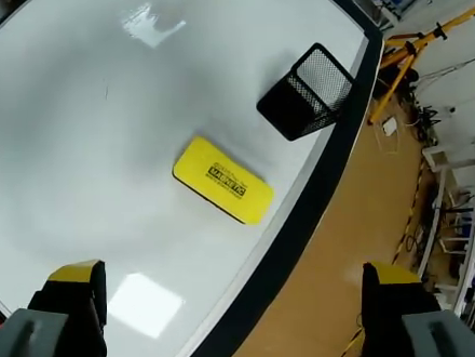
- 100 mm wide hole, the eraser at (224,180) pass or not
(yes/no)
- Yes
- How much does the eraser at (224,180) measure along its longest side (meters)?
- Maybe 0.113 m.
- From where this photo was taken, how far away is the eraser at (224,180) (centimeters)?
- Depth: 24.1 cm.
